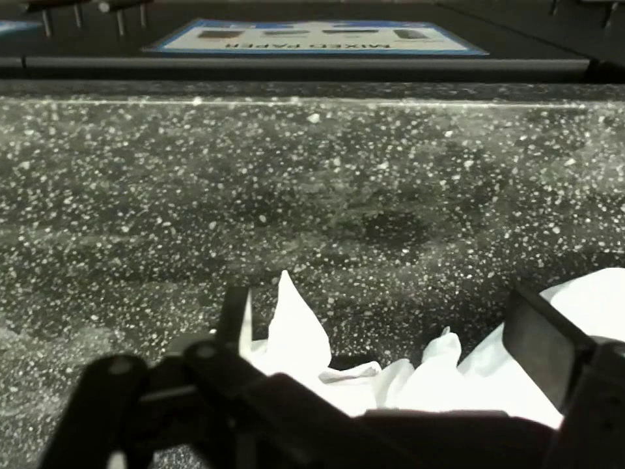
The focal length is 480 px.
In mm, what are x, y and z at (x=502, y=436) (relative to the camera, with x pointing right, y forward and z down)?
(36, 92, 38)

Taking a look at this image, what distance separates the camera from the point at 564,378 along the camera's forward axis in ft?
0.430

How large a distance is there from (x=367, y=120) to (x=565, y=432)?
170mm

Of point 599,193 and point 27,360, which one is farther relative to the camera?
point 27,360

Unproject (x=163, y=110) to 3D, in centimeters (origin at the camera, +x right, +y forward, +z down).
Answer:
(-7.1, 22.4, -5.9)

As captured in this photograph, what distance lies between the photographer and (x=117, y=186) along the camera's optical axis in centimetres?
24.2

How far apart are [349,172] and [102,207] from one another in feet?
0.430

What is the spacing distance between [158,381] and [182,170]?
0.487 ft

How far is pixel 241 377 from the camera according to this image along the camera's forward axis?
0.102m

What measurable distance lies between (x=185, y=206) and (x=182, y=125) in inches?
1.72

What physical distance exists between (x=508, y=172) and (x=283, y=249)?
12.0 cm

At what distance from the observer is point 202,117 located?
0.225m

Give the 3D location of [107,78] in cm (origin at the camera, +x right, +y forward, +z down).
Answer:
(-17.0, 38.9, -13.0)

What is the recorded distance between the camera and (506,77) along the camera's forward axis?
0.391 metres

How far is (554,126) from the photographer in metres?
0.229

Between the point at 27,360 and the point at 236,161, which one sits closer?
the point at 236,161

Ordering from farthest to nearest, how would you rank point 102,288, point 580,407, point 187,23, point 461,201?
point 187,23 > point 102,288 > point 461,201 > point 580,407

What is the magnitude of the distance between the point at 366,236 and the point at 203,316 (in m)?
0.110

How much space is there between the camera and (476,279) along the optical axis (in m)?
0.271

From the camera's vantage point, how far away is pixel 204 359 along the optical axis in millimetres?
110

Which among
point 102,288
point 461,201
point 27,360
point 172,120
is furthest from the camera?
point 27,360

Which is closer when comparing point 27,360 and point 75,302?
point 75,302

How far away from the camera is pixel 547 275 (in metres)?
0.269
